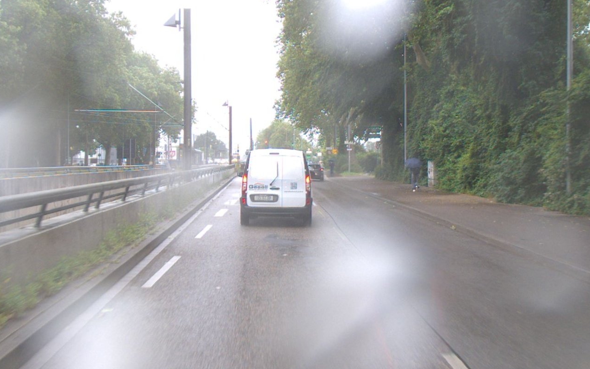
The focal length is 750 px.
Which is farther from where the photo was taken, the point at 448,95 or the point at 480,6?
the point at 448,95

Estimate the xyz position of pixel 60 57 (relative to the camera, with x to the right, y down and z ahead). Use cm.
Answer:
(-2223, -1146, 6999)

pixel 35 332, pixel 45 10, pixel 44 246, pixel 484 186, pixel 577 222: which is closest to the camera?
pixel 35 332

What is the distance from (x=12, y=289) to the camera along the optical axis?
6.81 metres

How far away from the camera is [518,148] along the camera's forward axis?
1053 inches

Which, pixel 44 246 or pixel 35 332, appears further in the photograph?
pixel 44 246

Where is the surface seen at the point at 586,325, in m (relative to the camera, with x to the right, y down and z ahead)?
(2.88, 1.33, 7.52)

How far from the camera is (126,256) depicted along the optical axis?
35.0ft

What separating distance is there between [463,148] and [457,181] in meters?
2.11

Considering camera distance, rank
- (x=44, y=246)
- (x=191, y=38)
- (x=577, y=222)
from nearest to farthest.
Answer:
1. (x=44, y=246)
2. (x=577, y=222)
3. (x=191, y=38)

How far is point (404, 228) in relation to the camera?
17.7m

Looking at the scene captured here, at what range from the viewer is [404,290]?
9.18 meters

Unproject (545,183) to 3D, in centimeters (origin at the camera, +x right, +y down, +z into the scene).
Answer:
(867, -4, 2608)

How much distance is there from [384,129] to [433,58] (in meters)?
9.63

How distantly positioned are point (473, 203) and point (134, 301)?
19.2m

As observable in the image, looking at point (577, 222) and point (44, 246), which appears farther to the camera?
point (577, 222)

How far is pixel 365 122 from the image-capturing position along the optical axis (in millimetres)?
52007

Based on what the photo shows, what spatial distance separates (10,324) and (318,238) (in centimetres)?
927

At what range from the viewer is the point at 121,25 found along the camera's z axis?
75.4 m

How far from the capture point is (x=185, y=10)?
27371mm

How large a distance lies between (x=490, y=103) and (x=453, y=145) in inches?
238

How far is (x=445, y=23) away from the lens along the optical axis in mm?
29173

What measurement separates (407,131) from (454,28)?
57.7ft
